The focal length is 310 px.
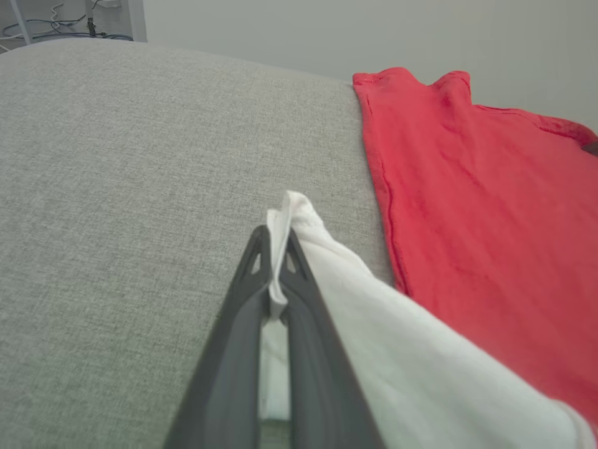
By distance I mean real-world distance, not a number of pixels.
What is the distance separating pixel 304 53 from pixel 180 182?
466mm

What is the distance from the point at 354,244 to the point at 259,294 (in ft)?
0.330

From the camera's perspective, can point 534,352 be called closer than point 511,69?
Yes

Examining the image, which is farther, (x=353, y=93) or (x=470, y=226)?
(x=353, y=93)

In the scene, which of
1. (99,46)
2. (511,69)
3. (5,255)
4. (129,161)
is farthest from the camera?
(511,69)

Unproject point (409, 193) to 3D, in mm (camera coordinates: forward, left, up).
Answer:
(200, -69, 20)

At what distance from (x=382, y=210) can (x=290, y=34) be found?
18.19 inches

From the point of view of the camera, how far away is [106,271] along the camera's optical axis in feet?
0.417

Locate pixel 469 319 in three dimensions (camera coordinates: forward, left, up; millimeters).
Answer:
(151, -79, -44)

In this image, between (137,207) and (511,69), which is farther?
(511,69)

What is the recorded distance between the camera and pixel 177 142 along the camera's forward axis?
0.192 meters

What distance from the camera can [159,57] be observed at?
0.936 feet

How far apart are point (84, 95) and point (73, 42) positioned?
156 millimetres

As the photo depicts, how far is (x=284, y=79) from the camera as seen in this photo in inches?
11.68

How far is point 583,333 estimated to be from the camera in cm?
15.8

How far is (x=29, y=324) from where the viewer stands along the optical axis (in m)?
0.107

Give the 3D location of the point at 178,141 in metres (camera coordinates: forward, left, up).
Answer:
(0.193, 0.080, 0.056)

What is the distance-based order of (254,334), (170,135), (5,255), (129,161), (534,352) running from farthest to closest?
1. (170,135)
2. (129,161)
3. (534,352)
4. (5,255)
5. (254,334)

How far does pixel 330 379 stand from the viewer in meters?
0.061

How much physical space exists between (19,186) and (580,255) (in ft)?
1.072

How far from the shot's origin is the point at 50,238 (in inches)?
5.13

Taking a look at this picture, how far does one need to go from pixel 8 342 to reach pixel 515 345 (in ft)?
0.699

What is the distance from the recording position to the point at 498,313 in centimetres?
15.5
